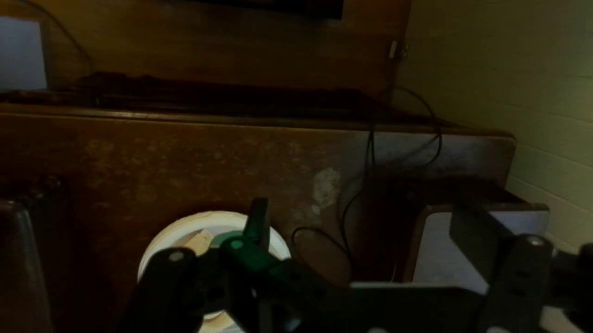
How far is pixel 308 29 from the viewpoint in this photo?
4.197 feet

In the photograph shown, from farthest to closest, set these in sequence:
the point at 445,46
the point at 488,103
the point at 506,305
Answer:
the point at 445,46 → the point at 488,103 → the point at 506,305

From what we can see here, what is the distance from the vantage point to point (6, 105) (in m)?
0.468

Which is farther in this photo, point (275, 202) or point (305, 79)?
point (305, 79)

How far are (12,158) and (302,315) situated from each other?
0.580 meters

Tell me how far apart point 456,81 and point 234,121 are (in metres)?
0.790

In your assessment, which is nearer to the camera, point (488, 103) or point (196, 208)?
point (196, 208)

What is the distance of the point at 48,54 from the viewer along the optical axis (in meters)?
1.176

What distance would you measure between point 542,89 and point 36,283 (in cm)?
97.5

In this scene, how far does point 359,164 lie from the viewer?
0.585 metres

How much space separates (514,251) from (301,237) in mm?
521

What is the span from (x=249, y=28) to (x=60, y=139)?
35.55 inches

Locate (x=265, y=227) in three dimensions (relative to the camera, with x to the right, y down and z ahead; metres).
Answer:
(-0.013, 0.024, 0.135)

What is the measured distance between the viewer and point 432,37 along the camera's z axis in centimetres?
116.7

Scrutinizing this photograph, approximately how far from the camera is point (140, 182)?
0.531m

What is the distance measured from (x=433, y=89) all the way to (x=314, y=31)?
48.9 cm

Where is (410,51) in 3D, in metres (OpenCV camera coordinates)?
(0.428, -0.449, 1.298)

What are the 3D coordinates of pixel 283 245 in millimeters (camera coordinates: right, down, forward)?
(-25, 132, 577)

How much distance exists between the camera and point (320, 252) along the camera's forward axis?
2.079 ft

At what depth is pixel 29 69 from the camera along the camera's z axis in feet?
3.812

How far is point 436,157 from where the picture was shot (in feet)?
1.988

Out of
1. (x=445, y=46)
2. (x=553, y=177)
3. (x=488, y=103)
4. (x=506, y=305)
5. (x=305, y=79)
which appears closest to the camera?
(x=506, y=305)

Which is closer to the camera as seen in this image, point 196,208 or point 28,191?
point 28,191
